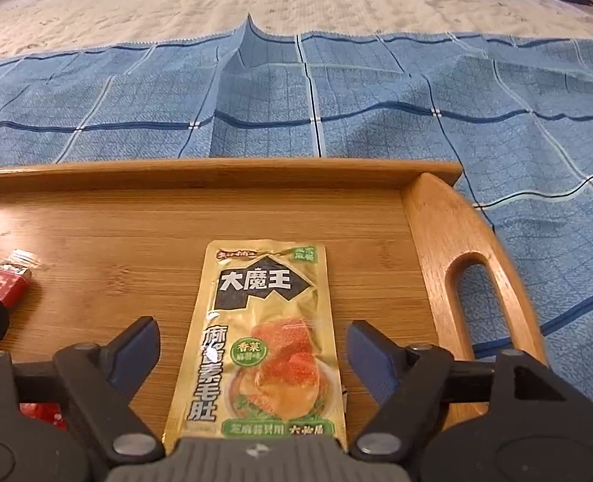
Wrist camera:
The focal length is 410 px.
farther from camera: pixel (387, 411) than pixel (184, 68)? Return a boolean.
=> False
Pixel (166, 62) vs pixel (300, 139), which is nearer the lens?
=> Pixel (300, 139), by the look of it.
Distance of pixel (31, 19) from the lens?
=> It's 665 mm away.
